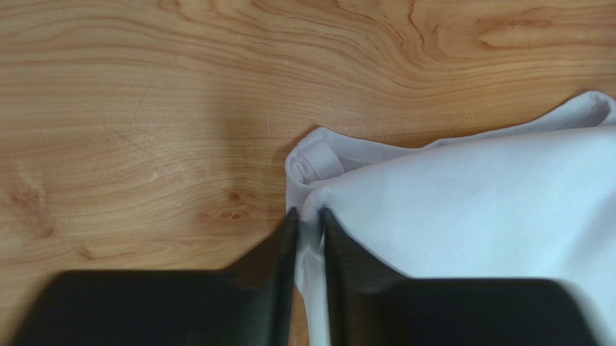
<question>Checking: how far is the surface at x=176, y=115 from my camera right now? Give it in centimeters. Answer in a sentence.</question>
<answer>From where the picture was taken, the surface at x=176, y=115 is about 14.6 cm away.</answer>
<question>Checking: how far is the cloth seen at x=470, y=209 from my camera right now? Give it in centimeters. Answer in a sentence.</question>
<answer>From where the picture was taken, the cloth seen at x=470, y=209 is about 17.2 cm away.</answer>
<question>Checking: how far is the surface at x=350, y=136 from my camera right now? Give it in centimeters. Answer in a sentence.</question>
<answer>From where the picture was taken, the surface at x=350, y=136 is about 16.8 cm away.</answer>
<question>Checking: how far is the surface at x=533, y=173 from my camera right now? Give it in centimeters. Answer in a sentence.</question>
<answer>From where the picture was taken, the surface at x=533, y=173 is about 17.3 cm away.</answer>
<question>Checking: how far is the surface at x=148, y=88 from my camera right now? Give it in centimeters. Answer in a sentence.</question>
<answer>From where the picture was taken, the surface at x=148, y=88 is about 14.0 cm away.</answer>
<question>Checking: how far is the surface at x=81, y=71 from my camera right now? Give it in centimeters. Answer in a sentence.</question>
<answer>From where the picture was taken, the surface at x=81, y=71 is about 13.2 cm away.</answer>
